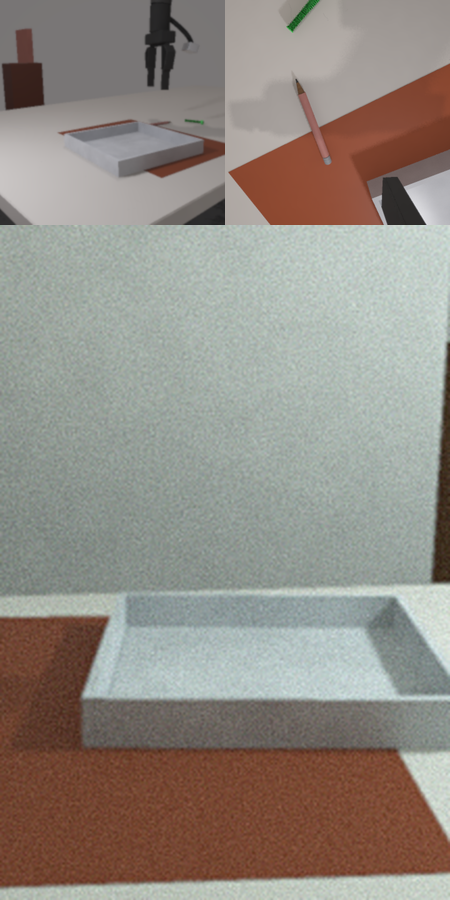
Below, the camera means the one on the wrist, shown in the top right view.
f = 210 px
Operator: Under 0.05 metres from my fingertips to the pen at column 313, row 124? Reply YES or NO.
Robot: NO.
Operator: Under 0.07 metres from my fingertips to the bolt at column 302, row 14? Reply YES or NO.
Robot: NO.
